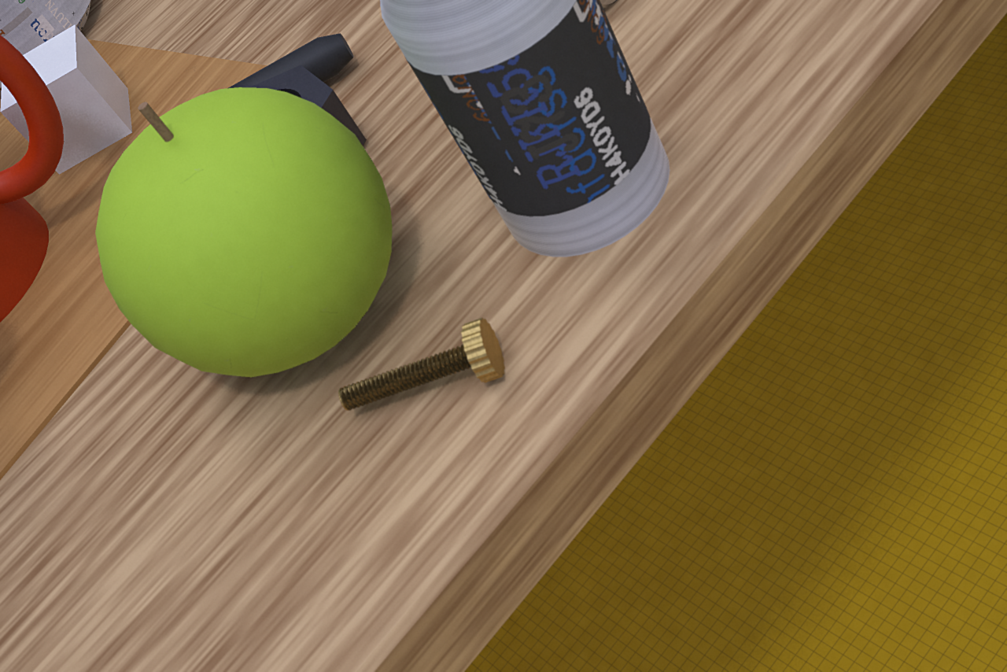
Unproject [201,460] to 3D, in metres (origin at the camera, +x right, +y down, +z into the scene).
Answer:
(-0.076, 0.031, 0.310)

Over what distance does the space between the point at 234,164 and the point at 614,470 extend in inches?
4.33

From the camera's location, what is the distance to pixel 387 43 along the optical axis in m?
0.396

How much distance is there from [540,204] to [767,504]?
0.859 m

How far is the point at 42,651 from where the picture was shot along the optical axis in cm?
29.2

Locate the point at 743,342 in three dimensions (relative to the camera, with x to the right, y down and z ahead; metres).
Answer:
(0.238, 0.007, 1.218)

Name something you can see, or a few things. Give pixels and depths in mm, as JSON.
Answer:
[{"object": "cube", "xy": [76, 97], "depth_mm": 411}]

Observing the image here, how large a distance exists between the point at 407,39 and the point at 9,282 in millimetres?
189

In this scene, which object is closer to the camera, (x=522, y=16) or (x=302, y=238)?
(x=522, y=16)

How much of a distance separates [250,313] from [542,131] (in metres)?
0.077

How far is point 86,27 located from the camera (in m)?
0.497

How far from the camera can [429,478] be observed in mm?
276

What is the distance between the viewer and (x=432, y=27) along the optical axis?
0.253 m

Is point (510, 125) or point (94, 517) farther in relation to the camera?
point (94, 517)

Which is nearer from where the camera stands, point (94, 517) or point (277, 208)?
point (277, 208)

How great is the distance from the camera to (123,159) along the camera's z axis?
0.288 m

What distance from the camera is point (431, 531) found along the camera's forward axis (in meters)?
0.266

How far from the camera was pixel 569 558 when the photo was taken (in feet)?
3.762
